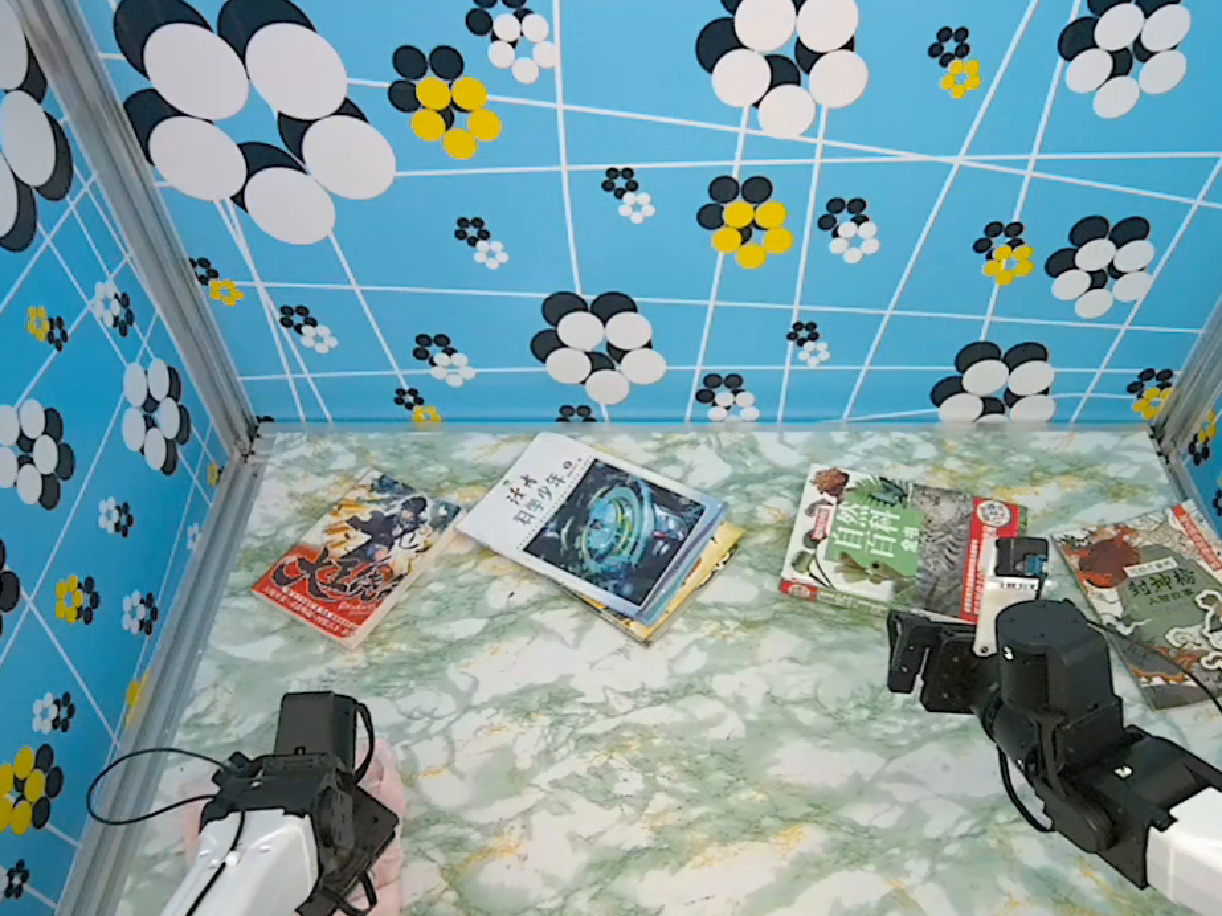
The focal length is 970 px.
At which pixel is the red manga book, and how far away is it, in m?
(362, 555), 1.085 m
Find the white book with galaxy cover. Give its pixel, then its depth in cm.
(622, 536), 110.1 cm
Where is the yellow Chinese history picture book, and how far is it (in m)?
(644, 629), 1.028 m
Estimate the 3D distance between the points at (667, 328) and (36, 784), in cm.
78.8
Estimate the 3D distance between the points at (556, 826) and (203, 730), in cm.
37.0
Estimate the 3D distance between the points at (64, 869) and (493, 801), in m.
0.416
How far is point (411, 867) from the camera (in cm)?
88.6
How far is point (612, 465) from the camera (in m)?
1.164
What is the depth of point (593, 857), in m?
0.886
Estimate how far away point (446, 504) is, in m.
1.125
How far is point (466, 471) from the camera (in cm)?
118.8
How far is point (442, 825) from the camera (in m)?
0.907
